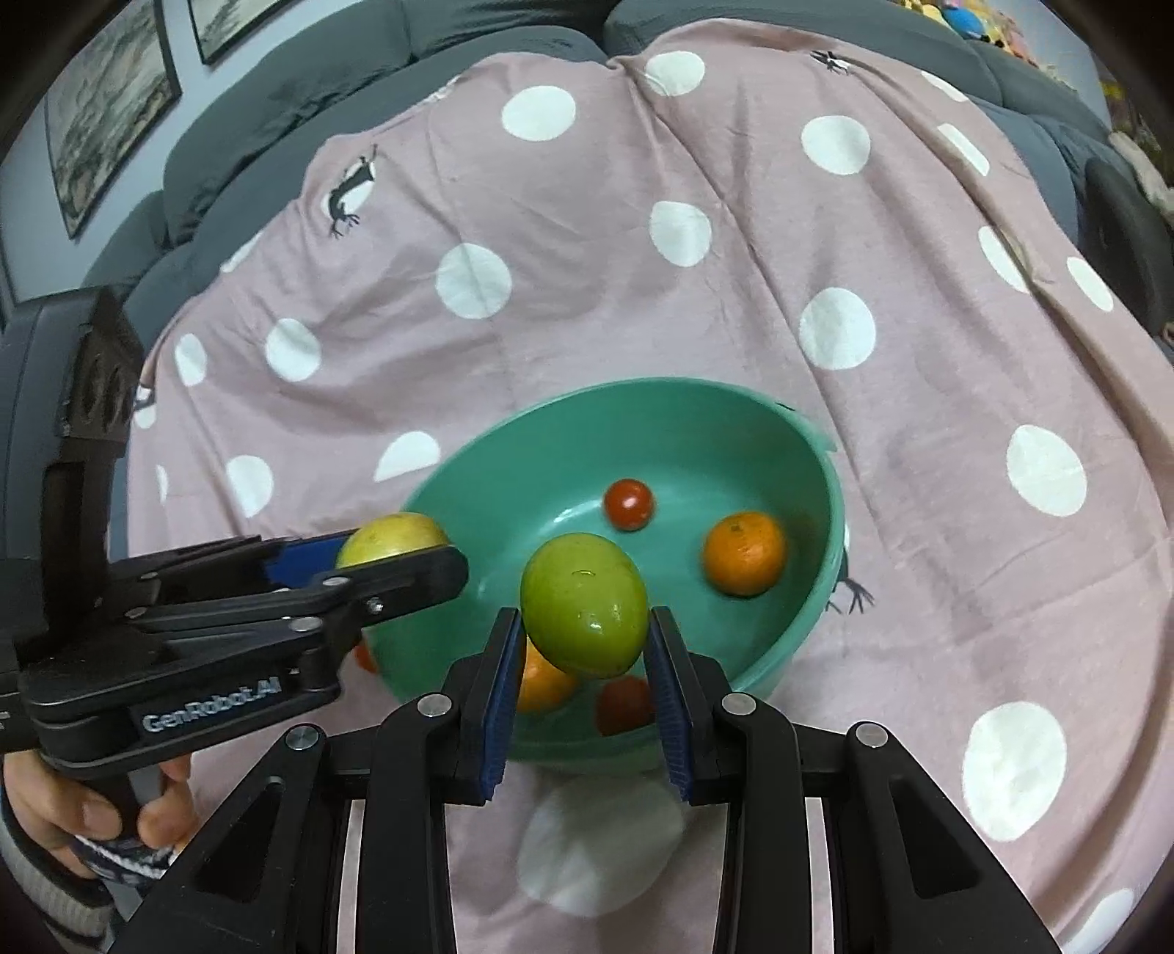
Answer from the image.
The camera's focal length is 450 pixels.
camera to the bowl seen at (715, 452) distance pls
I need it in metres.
0.242 meters
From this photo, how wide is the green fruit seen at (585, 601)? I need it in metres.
0.032 meters
